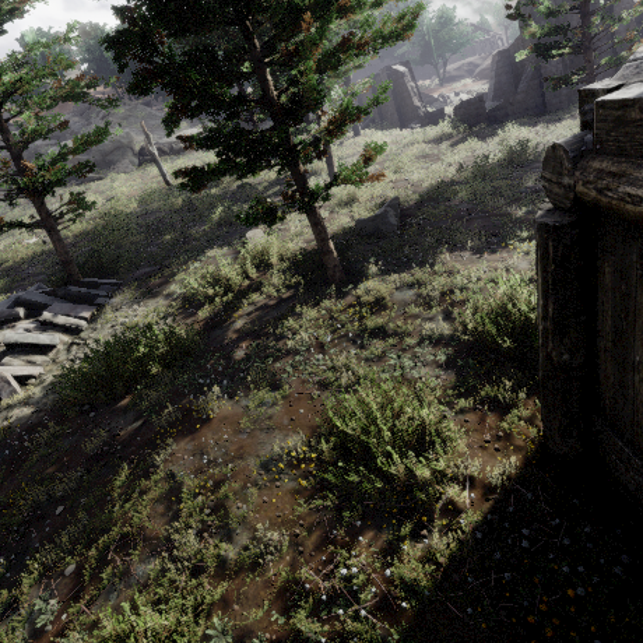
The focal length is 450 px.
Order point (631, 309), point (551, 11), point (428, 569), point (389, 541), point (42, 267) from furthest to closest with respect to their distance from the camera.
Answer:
point (42, 267) > point (551, 11) > point (389, 541) > point (428, 569) > point (631, 309)

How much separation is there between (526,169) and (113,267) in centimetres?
1428

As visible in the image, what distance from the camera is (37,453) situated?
7.62 m

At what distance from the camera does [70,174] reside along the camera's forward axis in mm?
14547

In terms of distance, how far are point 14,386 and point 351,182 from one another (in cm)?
810

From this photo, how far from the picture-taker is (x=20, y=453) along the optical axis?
25.4ft

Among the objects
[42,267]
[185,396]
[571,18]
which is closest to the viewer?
[185,396]

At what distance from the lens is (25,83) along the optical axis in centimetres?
1109

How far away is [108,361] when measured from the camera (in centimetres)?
875

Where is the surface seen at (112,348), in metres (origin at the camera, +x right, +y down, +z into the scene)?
(-4.20, 0.51, 9.11)

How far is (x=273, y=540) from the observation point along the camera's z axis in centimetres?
482

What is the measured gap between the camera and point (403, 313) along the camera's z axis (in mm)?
7841

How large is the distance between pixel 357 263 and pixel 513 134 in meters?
14.0

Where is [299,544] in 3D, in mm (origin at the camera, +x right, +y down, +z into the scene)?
(-217, 2215, 4724)

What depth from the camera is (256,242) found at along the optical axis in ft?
40.6

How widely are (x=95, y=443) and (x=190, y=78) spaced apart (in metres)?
6.20

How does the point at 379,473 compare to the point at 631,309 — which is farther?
the point at 379,473

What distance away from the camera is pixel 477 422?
5709mm

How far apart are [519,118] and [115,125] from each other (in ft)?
179

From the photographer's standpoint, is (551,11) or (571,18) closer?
(551,11)

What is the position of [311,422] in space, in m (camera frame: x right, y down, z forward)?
(-0.14, 1.36, 6.31)

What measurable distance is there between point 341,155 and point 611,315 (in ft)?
75.9

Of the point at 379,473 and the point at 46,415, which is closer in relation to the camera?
the point at 379,473
